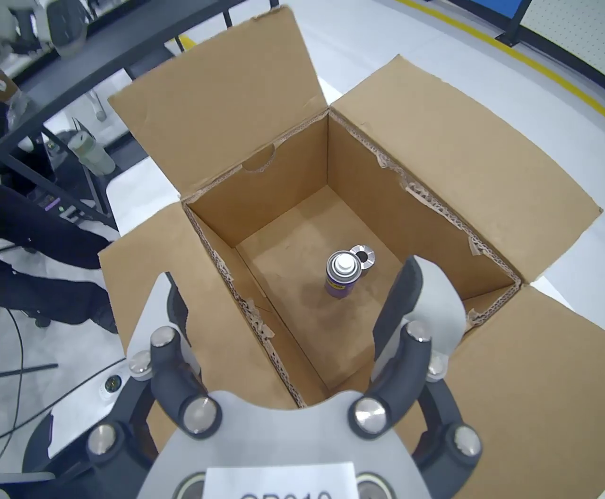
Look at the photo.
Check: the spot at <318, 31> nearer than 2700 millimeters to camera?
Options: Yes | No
Yes
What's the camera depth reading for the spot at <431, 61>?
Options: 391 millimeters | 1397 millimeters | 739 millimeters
1397 millimeters
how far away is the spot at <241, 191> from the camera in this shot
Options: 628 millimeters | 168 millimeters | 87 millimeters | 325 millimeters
325 millimeters
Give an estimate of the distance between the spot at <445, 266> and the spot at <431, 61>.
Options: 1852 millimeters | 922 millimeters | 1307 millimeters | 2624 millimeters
1852 millimeters
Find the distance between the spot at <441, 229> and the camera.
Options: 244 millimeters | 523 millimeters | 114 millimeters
244 millimeters
